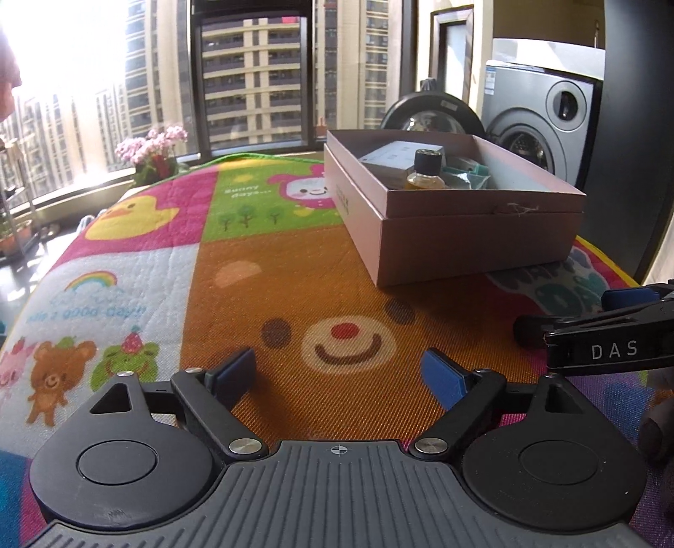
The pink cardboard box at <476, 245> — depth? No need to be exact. 20 centimeters
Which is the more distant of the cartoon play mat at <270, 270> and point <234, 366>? the cartoon play mat at <270, 270>
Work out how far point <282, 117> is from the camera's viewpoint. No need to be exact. 178 centimeters
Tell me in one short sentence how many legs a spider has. A spider has eight legs.
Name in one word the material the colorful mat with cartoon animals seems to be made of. Fabric
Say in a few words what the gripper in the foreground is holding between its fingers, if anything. Nothing, it is empty
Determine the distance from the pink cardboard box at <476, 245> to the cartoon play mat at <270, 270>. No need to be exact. 15 centimeters
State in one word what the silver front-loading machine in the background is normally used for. Laundry
